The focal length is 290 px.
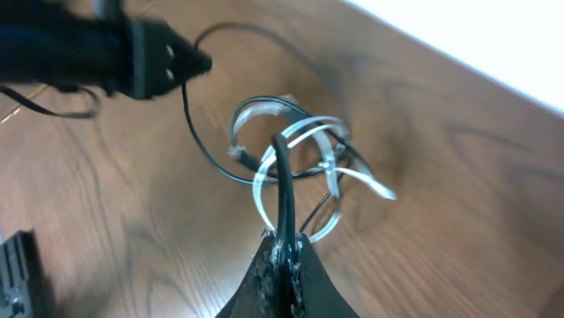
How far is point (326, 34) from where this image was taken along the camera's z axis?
0.53m

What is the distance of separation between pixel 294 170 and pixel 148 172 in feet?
0.88

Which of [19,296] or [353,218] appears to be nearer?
[353,218]

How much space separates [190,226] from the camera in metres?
0.44

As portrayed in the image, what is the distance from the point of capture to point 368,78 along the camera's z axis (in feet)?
1.53

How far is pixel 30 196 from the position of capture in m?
0.56

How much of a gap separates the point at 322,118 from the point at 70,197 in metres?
0.49

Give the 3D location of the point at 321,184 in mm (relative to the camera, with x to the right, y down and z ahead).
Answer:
(61, 38, 415)

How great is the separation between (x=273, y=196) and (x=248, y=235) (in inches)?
2.63

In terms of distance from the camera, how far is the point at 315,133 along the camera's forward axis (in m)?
0.45

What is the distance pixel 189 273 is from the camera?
412 mm

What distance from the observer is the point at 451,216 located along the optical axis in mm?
353

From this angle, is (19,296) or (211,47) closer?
(19,296)

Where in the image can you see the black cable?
(282, 191)

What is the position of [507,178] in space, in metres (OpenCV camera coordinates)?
(0.284, 0.026, 0.354)

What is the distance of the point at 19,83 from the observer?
197 millimetres

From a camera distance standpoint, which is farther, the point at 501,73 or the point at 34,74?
the point at 501,73

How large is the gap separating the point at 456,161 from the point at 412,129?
0.232ft
